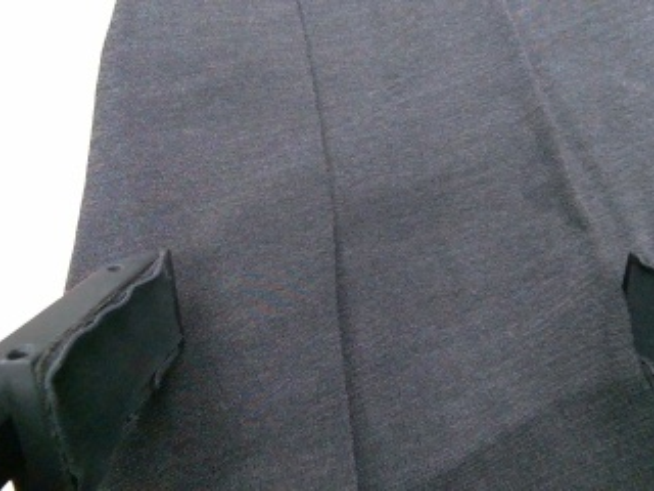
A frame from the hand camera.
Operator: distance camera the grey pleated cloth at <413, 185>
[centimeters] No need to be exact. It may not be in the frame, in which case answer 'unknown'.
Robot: approximately 13 centimetres
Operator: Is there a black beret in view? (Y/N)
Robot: N
